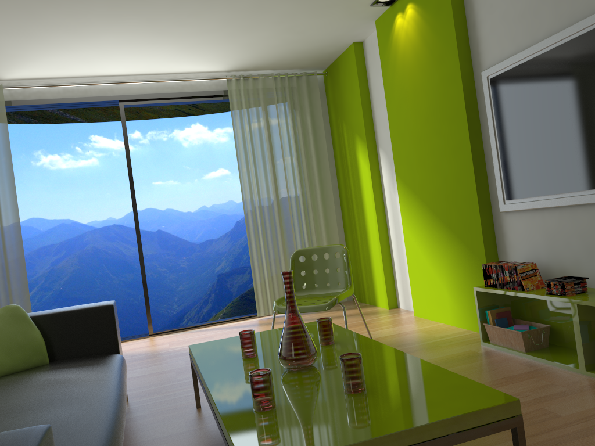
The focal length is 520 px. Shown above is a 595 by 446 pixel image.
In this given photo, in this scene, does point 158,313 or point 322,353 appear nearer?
point 322,353

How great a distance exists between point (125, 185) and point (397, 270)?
25.7 feet

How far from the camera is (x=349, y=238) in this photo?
5757 millimetres

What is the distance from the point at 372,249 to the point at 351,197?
0.66 metres

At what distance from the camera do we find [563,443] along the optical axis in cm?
190

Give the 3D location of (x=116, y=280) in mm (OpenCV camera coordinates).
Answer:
(-3849, 1230, 10959)

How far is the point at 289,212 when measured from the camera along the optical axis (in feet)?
18.2

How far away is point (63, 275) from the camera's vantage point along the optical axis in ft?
34.5

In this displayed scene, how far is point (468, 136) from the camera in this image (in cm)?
351

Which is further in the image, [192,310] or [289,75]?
[192,310]

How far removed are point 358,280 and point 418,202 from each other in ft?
5.38

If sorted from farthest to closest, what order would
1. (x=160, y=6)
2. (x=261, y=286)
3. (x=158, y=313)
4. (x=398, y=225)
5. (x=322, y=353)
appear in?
1. (x=158, y=313)
2. (x=261, y=286)
3. (x=398, y=225)
4. (x=160, y=6)
5. (x=322, y=353)

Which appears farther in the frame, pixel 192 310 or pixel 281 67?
pixel 192 310

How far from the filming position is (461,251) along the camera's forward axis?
12.3 ft

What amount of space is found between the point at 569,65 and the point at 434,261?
1.83 meters

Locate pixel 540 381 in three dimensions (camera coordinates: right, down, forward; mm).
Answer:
(1209, 787, 2563)

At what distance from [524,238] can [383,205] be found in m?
1.92

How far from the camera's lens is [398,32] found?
4.21 meters

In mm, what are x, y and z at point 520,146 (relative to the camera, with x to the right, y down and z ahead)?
(1364, -468, 3153)

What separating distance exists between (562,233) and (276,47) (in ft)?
10.2

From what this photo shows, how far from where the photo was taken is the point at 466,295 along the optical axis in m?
3.76

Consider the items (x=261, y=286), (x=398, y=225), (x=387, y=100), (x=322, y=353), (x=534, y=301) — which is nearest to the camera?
(x=322, y=353)

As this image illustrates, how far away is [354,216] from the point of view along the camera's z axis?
555 centimetres
